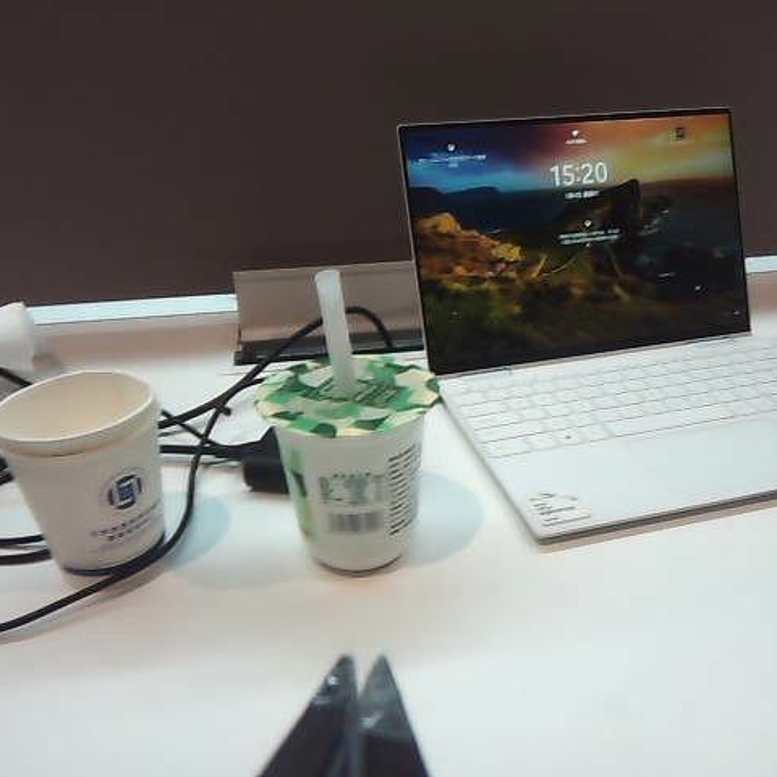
If the paper cup at column 80, row 467 must leave the photo by the nearest side, which way does it travel, right or left?
Options: left | right

left

To place a cup beside the foil-lidded cup at column 347, row 470 on the side away from the paper cup at column 80, row 467, should it go left or right of the foil-lidded cup at column 347, row 470 in the image?
Options: right | left

right

